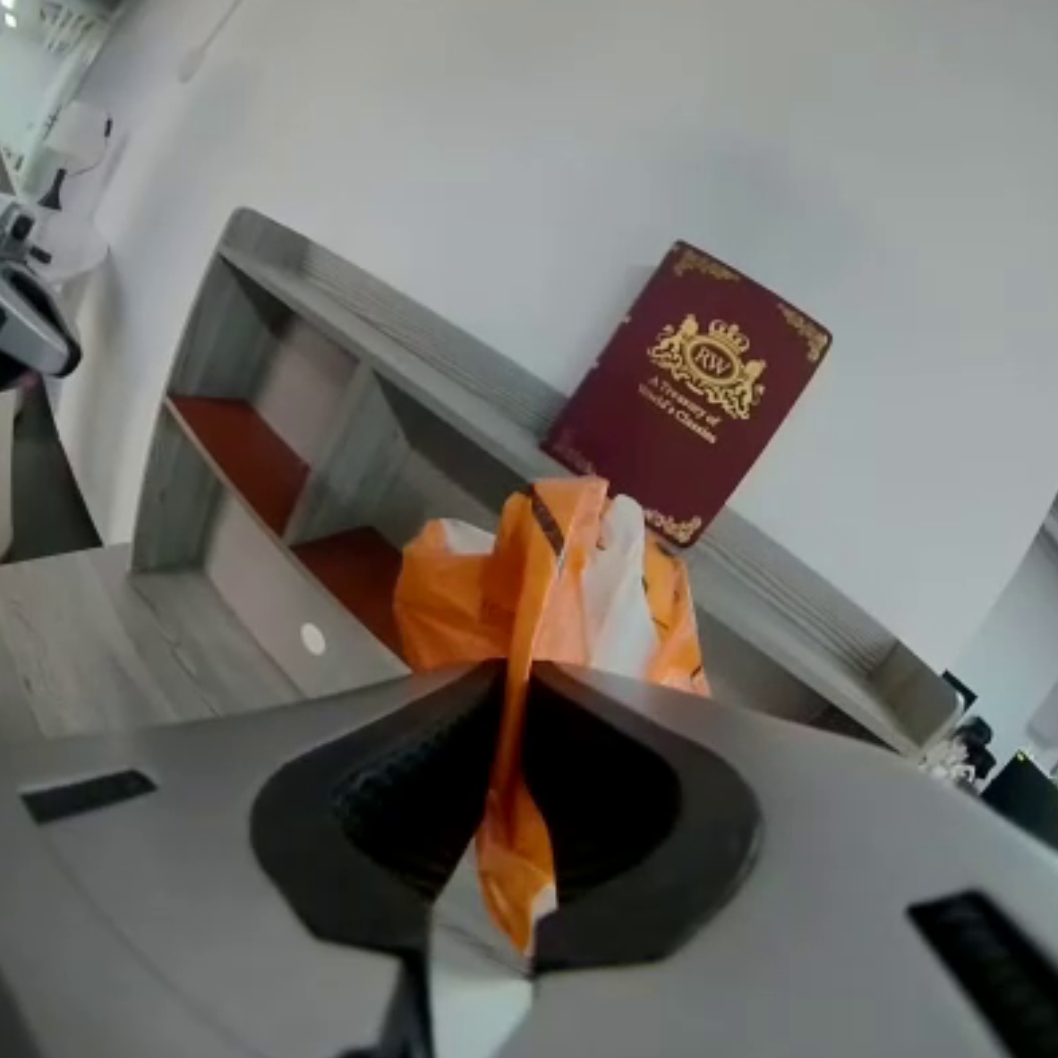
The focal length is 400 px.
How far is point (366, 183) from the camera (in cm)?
46.4
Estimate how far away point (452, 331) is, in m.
0.428
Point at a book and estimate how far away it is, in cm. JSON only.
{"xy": [707, 361], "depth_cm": 30.8}
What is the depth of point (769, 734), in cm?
6.1
